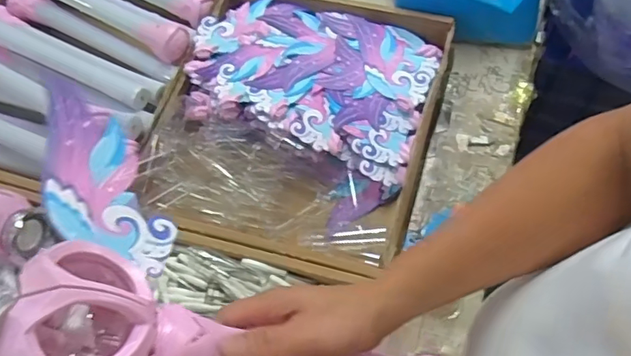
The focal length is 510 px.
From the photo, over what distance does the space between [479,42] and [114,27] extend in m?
0.53

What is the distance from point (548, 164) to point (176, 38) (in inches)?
21.62

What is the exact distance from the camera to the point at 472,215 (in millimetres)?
356

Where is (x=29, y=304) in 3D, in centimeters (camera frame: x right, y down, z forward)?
(-14.0, 6.2, 26.0)

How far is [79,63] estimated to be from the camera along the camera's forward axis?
732 millimetres

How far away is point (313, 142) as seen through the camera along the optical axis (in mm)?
624

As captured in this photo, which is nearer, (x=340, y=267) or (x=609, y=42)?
(x=340, y=267)

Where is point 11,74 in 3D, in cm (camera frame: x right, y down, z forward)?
(-40.2, -13.7, 71.7)

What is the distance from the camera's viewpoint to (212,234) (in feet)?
1.97

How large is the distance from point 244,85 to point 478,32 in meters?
0.34

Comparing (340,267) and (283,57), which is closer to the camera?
(340,267)

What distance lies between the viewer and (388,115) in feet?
2.15

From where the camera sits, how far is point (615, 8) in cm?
71.0

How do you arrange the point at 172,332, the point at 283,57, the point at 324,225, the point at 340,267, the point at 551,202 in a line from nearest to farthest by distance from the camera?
the point at 172,332, the point at 551,202, the point at 340,267, the point at 324,225, the point at 283,57

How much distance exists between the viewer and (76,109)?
386 millimetres

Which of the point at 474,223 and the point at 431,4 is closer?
the point at 474,223

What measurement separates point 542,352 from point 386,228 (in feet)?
1.01

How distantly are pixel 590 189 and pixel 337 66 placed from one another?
419 mm

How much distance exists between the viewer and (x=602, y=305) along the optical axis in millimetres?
246

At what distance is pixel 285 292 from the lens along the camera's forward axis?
1.141ft

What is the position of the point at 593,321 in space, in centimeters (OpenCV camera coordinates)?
(14.4, 7.4, 25.1)

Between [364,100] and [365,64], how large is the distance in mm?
56

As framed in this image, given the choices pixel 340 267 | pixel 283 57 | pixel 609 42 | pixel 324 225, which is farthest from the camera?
pixel 609 42
